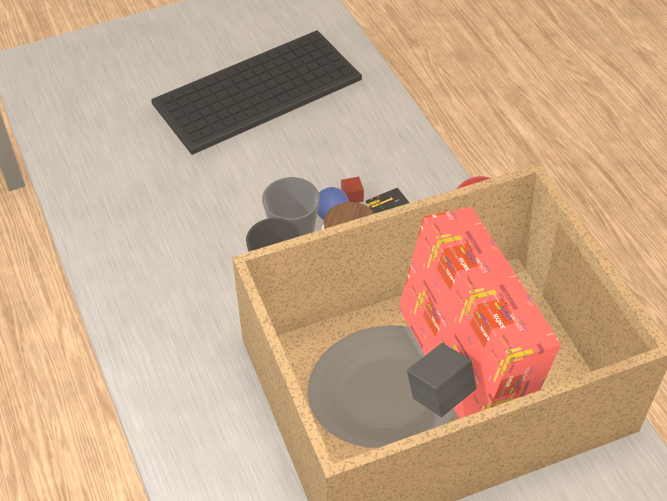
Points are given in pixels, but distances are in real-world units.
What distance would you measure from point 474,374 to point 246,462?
29.5 centimetres

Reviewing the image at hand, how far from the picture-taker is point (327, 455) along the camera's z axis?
3.447 ft

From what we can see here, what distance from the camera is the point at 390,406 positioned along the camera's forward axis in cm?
124.7

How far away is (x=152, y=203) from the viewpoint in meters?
1.491

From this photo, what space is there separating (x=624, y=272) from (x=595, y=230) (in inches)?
5.36

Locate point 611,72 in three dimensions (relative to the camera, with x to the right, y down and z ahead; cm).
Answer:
(75.1, -48.1, 284.2)

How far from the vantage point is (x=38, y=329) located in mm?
2317

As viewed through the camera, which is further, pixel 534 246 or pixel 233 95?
pixel 233 95

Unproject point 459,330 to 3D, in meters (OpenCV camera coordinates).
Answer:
(0.139, 0.088, 1.156)

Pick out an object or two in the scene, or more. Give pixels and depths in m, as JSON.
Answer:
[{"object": "cube", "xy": [353, 189], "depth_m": 1.472}, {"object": "block", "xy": [442, 379], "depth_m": 1.104}]

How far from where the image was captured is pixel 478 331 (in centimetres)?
111.5

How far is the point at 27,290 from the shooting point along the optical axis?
7.826ft

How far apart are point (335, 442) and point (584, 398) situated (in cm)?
30.0

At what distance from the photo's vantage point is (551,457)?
1.214 metres

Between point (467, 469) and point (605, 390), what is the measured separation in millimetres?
172

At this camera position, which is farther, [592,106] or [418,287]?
[592,106]

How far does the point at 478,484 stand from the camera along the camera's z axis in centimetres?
119.2

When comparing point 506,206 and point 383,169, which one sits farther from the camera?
point 383,169
